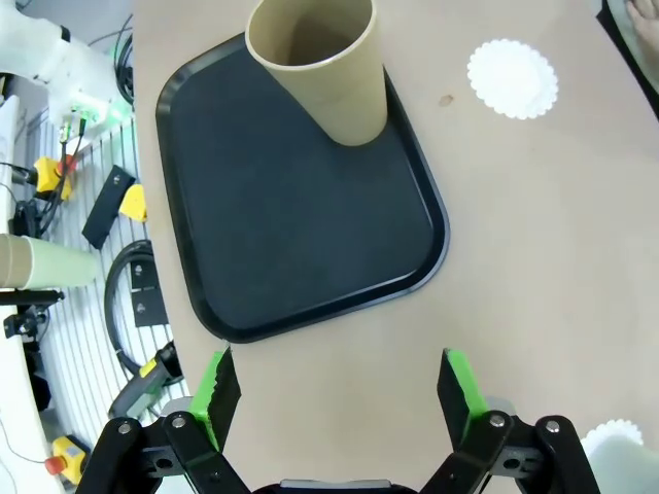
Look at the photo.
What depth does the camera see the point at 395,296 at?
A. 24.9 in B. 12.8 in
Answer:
B
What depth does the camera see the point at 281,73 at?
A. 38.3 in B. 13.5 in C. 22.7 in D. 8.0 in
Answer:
D
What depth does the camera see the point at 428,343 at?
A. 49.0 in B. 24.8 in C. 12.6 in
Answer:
C
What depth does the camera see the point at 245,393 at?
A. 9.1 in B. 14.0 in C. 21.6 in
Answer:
B
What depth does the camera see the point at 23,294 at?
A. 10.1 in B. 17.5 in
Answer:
B
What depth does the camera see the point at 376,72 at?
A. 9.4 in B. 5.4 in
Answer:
A
